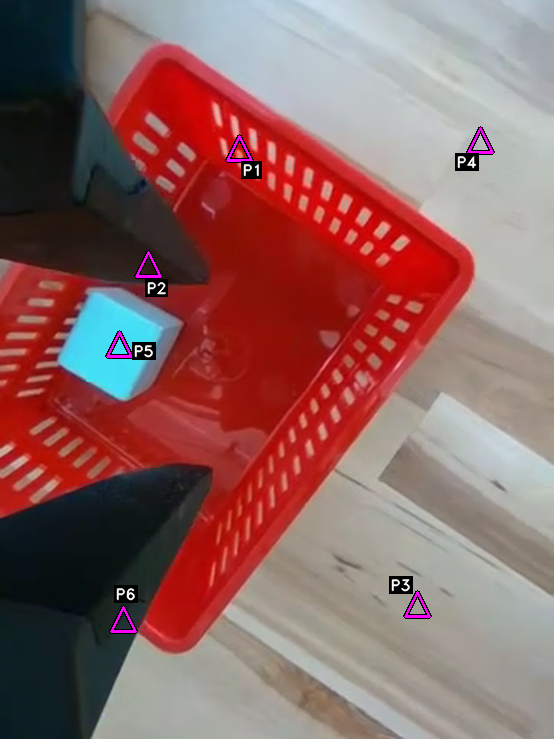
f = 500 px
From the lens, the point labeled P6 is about 2.7 inches away.
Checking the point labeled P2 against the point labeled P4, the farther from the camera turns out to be the point labeled P4.
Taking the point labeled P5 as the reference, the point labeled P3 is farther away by 1.4 inches.
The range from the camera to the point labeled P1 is 6.4 inches.
